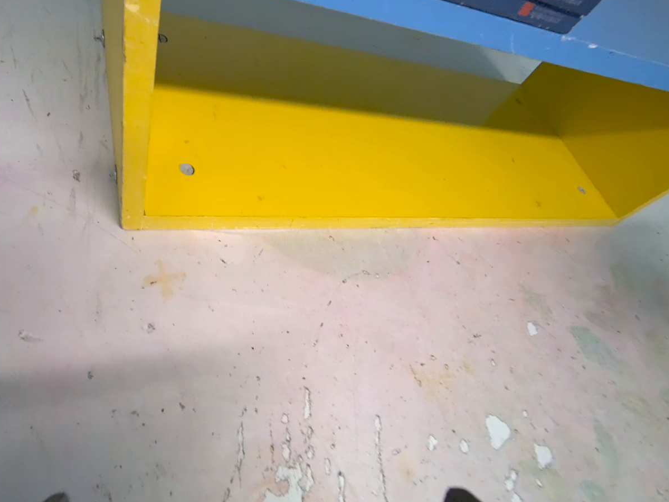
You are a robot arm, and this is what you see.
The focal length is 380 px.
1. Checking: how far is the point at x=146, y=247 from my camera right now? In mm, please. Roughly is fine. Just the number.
209
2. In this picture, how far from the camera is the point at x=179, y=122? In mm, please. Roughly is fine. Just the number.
257
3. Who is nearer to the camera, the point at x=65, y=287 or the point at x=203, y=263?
point at x=65, y=287
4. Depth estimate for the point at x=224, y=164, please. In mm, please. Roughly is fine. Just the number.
258
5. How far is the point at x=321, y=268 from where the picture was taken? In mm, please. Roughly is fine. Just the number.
265
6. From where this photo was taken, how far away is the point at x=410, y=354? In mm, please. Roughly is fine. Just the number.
263
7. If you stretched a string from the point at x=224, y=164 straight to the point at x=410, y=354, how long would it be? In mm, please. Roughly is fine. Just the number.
175
